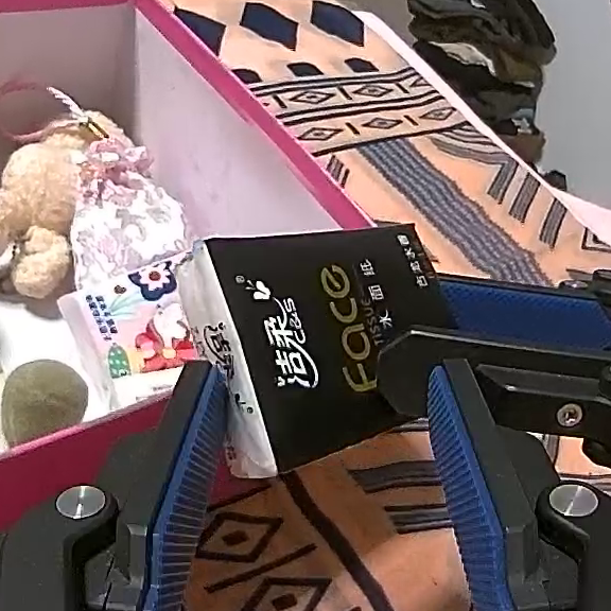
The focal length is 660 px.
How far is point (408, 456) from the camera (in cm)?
28.8
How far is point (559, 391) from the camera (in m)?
0.113
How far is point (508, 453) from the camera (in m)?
0.090
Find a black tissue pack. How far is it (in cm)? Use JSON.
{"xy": [317, 346], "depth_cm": 12.9}
